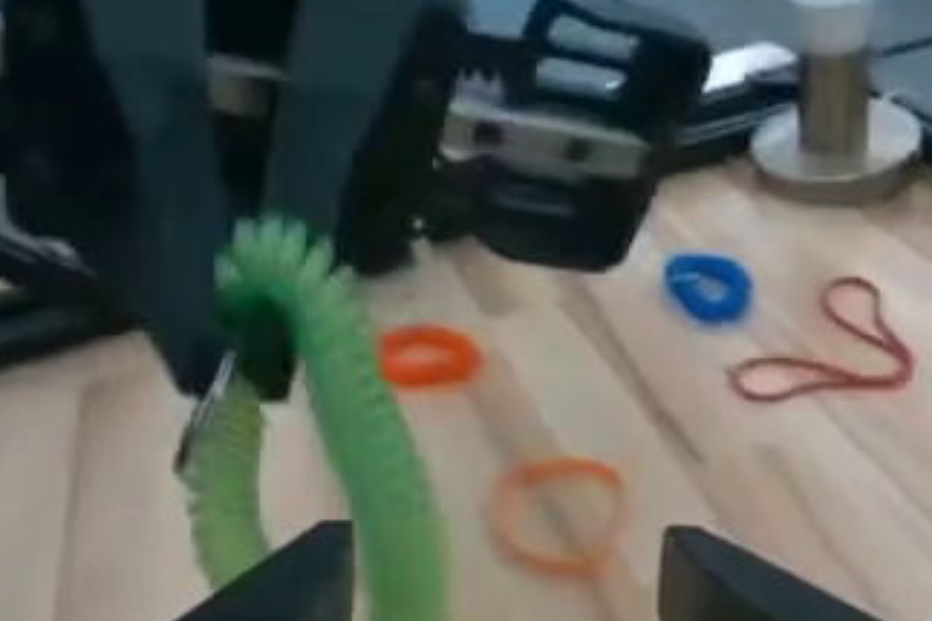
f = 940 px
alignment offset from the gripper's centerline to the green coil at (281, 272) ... left by 2.9 cm; up by 3.0 cm
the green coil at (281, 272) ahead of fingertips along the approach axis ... 1.5 cm
